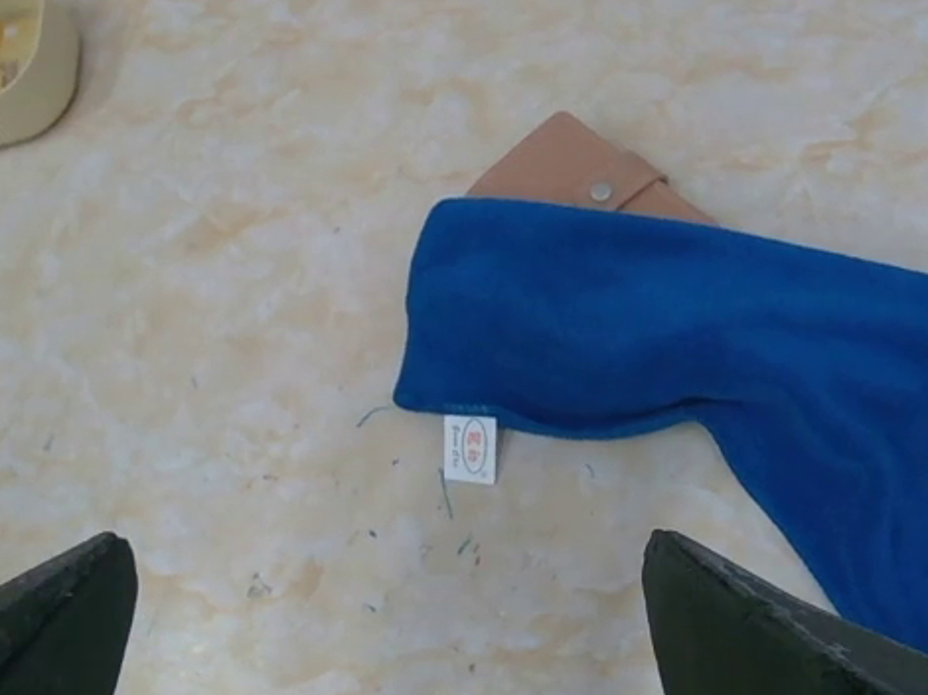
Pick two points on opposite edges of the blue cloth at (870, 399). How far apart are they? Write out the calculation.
Actual span ≈ 12.0 cm
Edge pixels: (804, 557), (923, 276)
Apparent span = √((923 - 804)² + (557 - 276)²) = 305 px
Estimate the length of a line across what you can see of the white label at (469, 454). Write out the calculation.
Actual span ≈ 2.9 cm
Edge pixels: (468, 479), (471, 416)
Apparent span = √((471 - 468)² + (479 - 416)²) = 63 px
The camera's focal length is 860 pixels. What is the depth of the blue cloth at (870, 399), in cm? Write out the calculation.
Depth = focal length · actual span / apparent span = 860 · 12.0 / 305 = 33.8 cm
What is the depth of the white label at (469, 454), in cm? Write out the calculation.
Depth = focal length · actual span / apparent span = 860 · 2.9 / 63 = 39.6 cm
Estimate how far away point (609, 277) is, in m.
0.364
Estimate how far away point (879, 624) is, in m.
0.319
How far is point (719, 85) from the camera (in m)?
0.420
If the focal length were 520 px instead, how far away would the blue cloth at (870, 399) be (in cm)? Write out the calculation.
Depth = focal length · actual span / apparent span = 520 · 12.0 / 305 = 20.5 cm
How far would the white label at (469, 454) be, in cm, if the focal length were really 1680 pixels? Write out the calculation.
Depth = focal length · actual span / apparent span = 1680 · 2.9 / 63 = 77.3 cm
